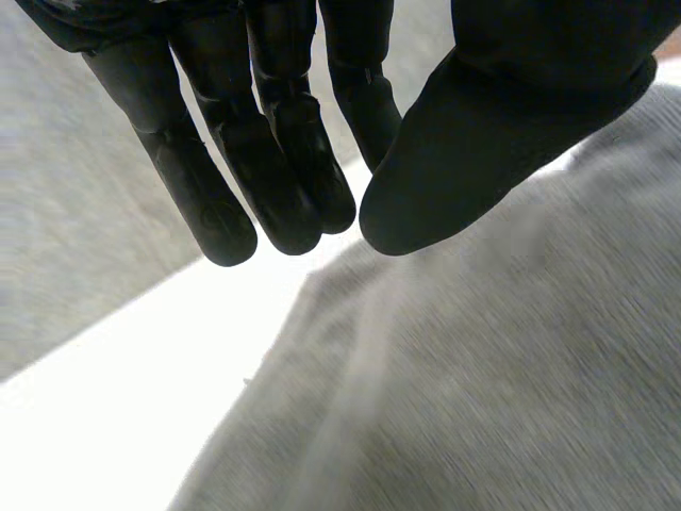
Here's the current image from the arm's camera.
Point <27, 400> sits 450 mm from the camera.
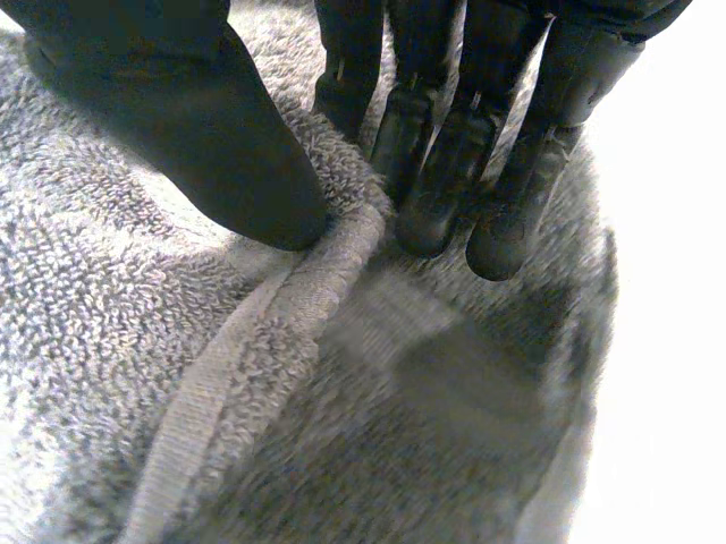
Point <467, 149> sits 133 mm from the camera.
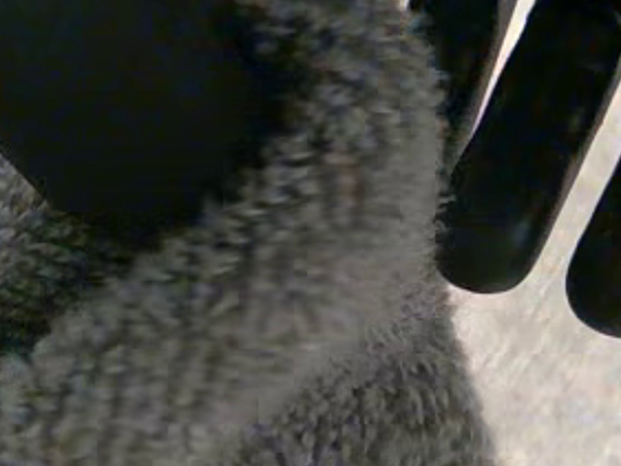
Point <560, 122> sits 143 mm from the camera.
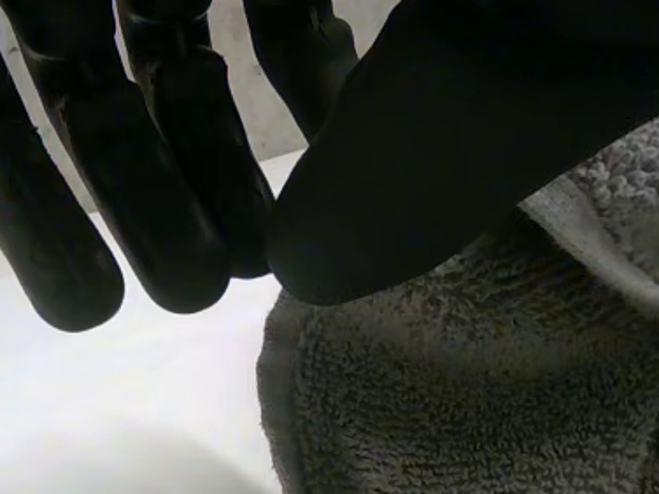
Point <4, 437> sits 248 mm from the camera.
